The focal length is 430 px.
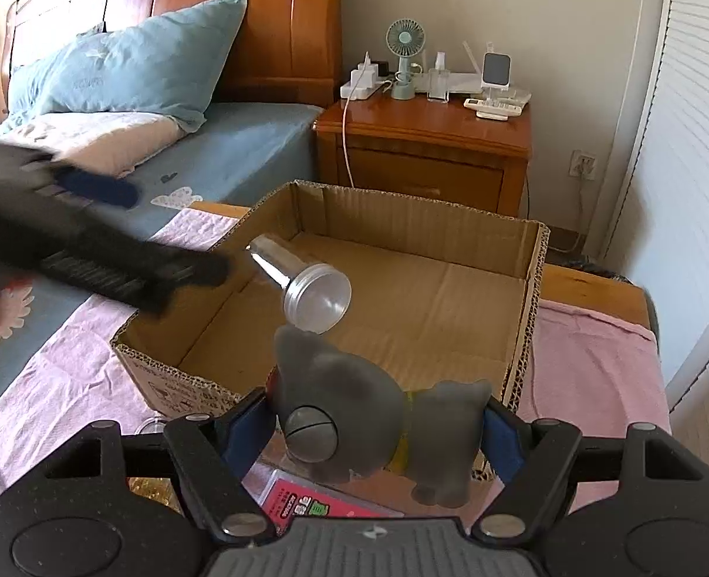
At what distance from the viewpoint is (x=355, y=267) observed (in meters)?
0.413

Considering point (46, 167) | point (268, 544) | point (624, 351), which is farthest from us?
point (624, 351)

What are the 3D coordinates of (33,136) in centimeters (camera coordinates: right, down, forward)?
(-79.7, -37.6, 81.9)

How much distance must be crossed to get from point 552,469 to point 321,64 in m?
1.134

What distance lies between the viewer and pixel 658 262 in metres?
0.795

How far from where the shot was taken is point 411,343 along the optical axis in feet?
1.090

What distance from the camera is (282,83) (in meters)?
1.069

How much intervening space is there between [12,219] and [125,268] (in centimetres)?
5.0

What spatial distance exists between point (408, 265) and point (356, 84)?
2.529 feet

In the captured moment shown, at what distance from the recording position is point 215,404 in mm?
240

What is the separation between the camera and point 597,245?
1257 millimetres

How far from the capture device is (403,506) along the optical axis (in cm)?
23.0

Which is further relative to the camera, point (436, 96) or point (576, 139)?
point (576, 139)

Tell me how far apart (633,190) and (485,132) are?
0.520 meters

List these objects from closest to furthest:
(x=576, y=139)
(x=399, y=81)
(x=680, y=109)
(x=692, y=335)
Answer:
1. (x=692, y=335)
2. (x=680, y=109)
3. (x=399, y=81)
4. (x=576, y=139)

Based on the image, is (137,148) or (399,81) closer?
(137,148)

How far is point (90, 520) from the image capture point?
2.00 inches

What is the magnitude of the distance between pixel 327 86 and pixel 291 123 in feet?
0.552

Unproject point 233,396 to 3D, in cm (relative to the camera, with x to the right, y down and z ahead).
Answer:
(-6.6, 5.8, 22.7)

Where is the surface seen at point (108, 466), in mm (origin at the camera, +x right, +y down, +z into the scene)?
(-46, 32, 67)

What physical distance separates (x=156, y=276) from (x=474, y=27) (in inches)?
46.09

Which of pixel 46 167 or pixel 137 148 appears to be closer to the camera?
pixel 46 167

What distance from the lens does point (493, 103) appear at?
0.920 metres
